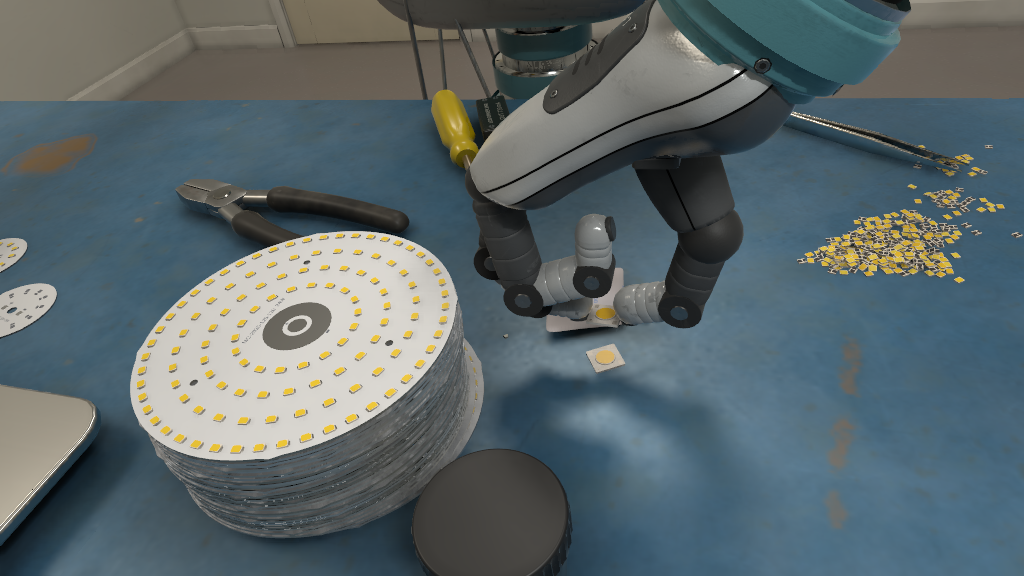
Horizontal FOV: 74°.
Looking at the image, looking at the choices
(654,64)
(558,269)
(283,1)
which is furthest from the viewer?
(283,1)

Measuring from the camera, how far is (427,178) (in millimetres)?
446

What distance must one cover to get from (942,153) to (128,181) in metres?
0.540

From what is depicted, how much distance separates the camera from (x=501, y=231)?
248 millimetres

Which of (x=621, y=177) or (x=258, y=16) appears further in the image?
(x=258, y=16)

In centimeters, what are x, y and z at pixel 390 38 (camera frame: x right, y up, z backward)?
(-51.8, 106.4, -290.0)

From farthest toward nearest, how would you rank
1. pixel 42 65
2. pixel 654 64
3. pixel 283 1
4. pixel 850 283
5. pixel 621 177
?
pixel 283 1 > pixel 42 65 > pixel 621 177 > pixel 850 283 > pixel 654 64

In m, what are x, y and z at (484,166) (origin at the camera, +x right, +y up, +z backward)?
(-0.009, 0.041, -0.230)

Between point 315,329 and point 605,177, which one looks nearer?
point 315,329

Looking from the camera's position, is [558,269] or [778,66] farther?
[558,269]

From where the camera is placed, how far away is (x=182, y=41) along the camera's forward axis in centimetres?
311.4

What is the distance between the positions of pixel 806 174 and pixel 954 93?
77.69 inches

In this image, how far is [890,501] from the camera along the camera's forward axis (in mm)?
233

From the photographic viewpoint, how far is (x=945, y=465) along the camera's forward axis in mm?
241

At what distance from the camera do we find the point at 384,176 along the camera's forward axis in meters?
0.455

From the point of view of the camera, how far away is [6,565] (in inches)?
10.26

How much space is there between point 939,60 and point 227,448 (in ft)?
8.185

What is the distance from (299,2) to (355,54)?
0.347m

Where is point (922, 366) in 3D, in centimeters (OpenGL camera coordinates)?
(16.6, -3.2, -27.5)

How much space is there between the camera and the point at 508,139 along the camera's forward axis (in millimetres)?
219

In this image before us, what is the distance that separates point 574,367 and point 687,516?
0.083 m

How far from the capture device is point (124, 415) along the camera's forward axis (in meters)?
0.314

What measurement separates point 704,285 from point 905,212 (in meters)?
0.172
